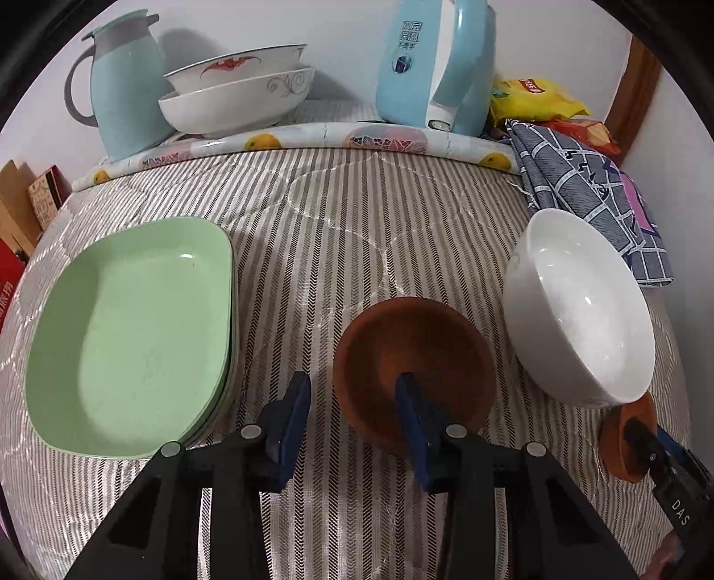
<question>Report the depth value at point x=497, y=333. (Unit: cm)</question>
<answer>Roughly 15.5 cm.</answer>
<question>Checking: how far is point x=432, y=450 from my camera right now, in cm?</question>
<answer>Roughly 7.1 cm.</answer>
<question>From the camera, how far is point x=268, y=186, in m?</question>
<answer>Roughly 0.211 m.</answer>
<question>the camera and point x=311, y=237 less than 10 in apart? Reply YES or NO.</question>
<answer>YES.</answer>
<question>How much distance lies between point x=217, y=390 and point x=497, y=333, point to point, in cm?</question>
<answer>Roughly 15.5 cm.</answer>
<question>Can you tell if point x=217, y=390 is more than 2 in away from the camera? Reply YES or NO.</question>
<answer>YES.</answer>
